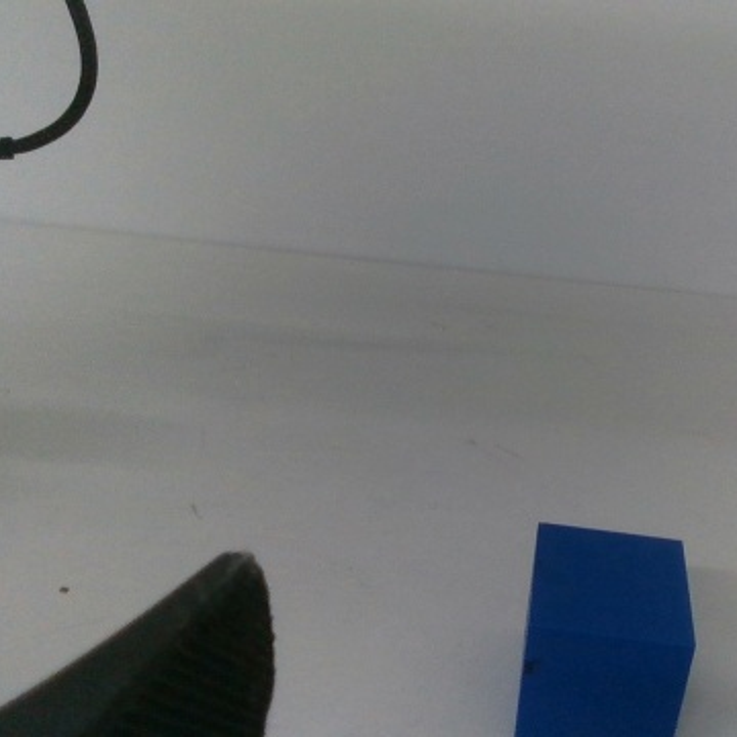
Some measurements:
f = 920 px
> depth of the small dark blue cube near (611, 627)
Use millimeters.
Roughly 265 mm.
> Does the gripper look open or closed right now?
It looks open.
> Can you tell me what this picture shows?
A dark gripper finger and a blue block are seen on or above a pale, slightly marked surface, with a black cable curving in at the top left.
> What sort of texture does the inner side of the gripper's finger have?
It is covered in ridges.
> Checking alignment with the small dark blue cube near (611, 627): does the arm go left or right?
Right.
